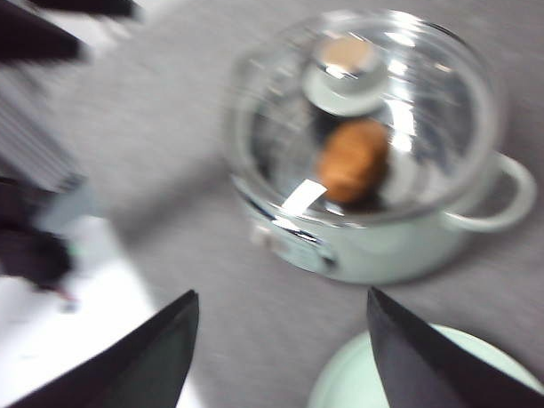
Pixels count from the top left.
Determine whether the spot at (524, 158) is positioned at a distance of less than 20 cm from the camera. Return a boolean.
false
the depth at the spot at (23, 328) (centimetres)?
48.6
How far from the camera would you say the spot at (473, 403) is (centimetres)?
6.8
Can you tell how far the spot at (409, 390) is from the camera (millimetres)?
92
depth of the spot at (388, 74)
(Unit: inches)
12.7
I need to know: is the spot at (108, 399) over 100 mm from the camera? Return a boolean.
false
